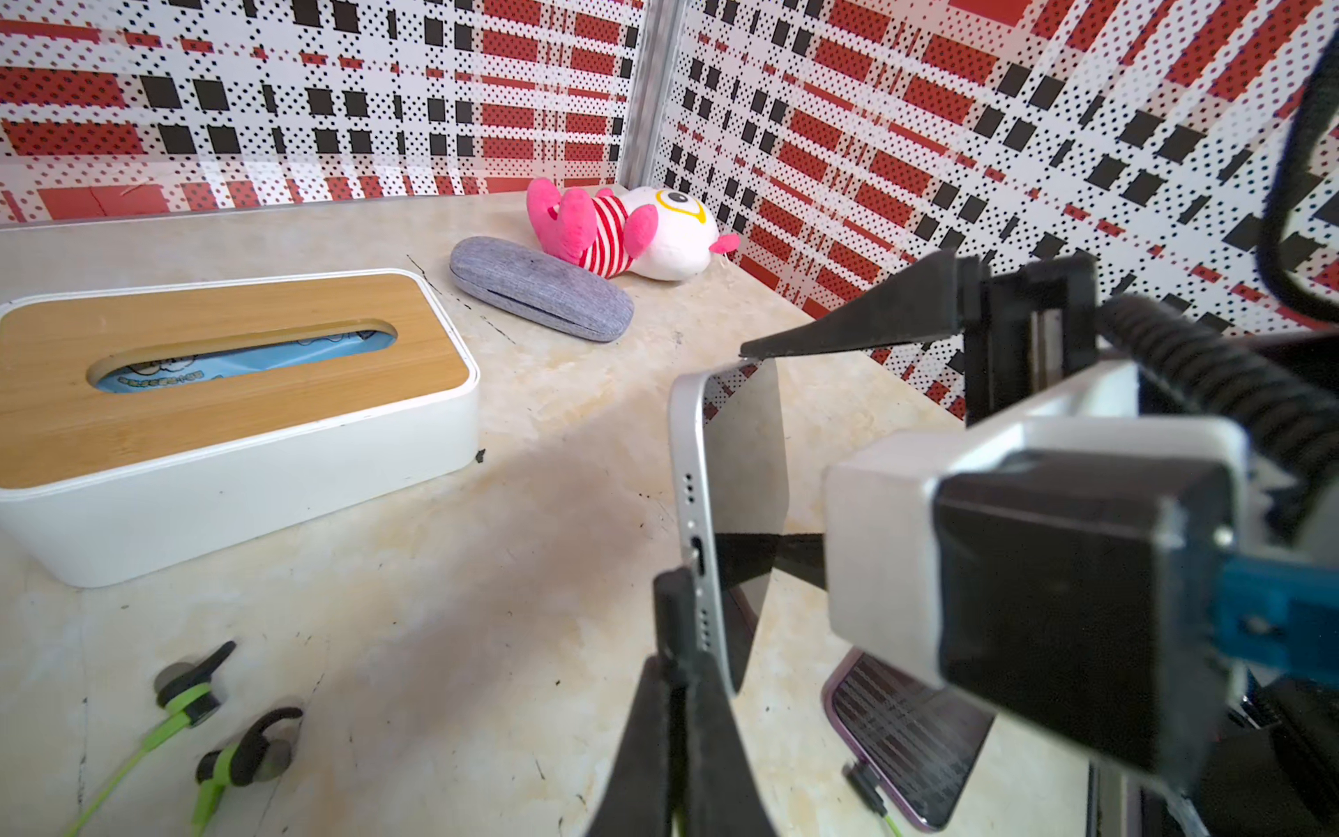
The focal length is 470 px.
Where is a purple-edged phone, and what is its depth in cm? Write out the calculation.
Position in the image: (913, 727)
Edge pixels: (823, 705), (968, 775)
Apparent span = √((968 - 823)² + (775 - 705)²) = 161 px
Actual span ≈ 8.2 cm
Distance = focal length × actual span / apparent span = 470 × 8.2 / 161 = 23.9 cm
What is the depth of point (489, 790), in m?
0.192
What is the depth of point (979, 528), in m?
0.063
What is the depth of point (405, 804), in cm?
18.2
